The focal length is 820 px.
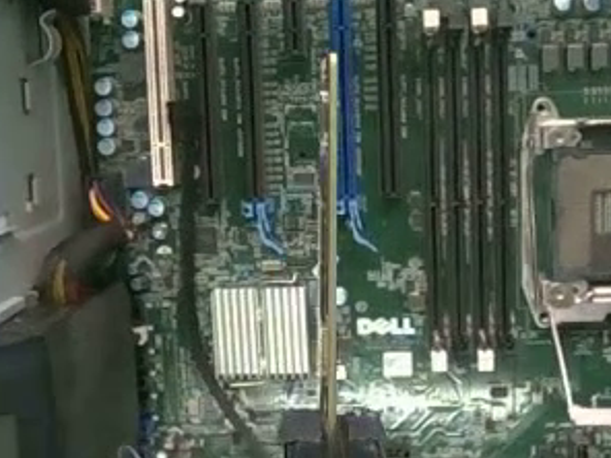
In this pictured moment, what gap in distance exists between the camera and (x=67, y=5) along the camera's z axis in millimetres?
307

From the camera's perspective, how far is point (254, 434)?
0.391 m

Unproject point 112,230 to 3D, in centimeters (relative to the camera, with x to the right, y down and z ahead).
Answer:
(-7.7, 0.0, 32.3)

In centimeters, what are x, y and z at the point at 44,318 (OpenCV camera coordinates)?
(-9.3, 3.2, 28.8)

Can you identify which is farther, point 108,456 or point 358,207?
point 358,207

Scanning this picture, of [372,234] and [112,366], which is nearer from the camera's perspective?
[112,366]

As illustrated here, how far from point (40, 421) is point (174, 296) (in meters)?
0.121

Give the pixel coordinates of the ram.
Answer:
(329, 246)

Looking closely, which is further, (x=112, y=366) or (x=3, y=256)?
(x=112, y=366)

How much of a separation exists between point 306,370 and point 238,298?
0.150 ft

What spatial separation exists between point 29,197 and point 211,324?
107 mm

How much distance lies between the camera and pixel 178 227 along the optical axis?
37.9 cm

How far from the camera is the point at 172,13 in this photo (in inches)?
13.90

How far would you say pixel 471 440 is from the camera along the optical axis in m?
0.384

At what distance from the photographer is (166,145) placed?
14.15 inches

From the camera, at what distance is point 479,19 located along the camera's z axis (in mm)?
336

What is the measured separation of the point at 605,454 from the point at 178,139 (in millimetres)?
242

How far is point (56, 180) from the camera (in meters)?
0.346

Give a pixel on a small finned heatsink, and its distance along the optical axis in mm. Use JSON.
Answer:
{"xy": [261, 329], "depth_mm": 377}
